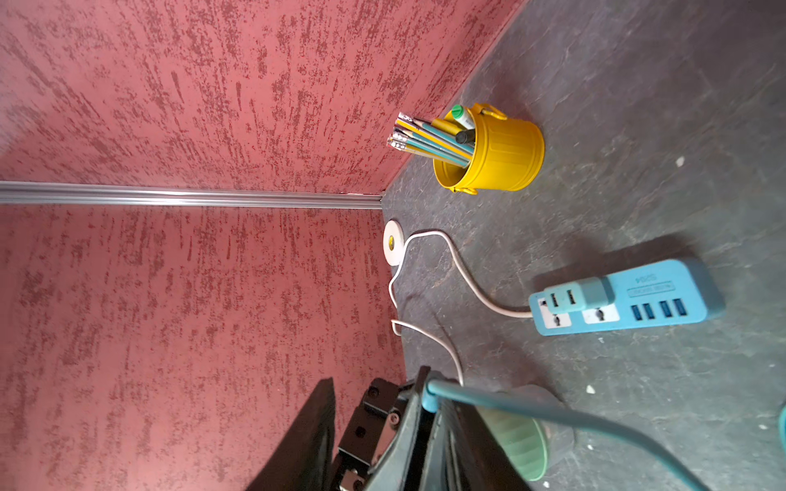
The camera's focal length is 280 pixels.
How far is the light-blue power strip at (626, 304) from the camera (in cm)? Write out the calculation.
Actual size ≈ 5.1 cm
Edge pixels: (623, 271), (629, 328)
Apparent size = sqrt((629 - 623)^2 + (328 - 271)^2) = 57 px
Distance from the camera = focal length * actual size / apparent size = 280 * 5.1 / 57 = 25.1 cm
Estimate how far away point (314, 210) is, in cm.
86.9
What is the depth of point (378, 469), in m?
0.14
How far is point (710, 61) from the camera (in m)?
0.23
